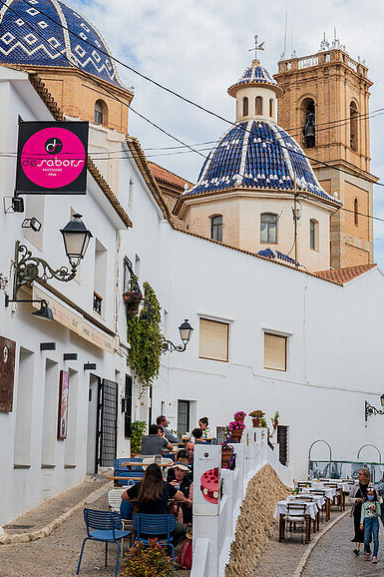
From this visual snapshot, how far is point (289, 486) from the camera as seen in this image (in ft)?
91.6

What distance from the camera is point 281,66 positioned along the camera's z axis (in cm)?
6308

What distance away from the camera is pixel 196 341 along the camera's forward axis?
98.3ft

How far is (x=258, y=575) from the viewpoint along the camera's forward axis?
14.2 meters

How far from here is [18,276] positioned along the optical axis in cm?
1457

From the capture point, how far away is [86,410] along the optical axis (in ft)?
67.0

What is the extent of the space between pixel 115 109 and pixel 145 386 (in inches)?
407

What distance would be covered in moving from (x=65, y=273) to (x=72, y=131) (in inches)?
88.2

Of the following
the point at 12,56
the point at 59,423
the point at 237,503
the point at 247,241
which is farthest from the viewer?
the point at 247,241

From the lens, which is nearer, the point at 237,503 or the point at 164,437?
the point at 237,503

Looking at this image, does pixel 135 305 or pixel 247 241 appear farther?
pixel 247 241

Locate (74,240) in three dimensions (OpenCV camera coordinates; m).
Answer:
(-1.74, -0.72, 14.72)

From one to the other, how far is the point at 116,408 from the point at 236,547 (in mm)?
10872

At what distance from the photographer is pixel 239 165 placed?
42.4m

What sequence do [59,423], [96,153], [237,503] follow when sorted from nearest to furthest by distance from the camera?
[237,503], [59,423], [96,153]

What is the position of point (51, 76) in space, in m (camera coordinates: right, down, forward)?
(-4.33, -6.53, 30.35)

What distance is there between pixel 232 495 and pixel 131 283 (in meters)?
12.9

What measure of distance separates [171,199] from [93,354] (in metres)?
26.9

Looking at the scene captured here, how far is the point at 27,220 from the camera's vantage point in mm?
15433

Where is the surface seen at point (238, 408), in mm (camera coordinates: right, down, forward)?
(1472, 3749, 31007)

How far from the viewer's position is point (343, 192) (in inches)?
2254

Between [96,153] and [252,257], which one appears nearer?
[96,153]

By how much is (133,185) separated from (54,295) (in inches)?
356
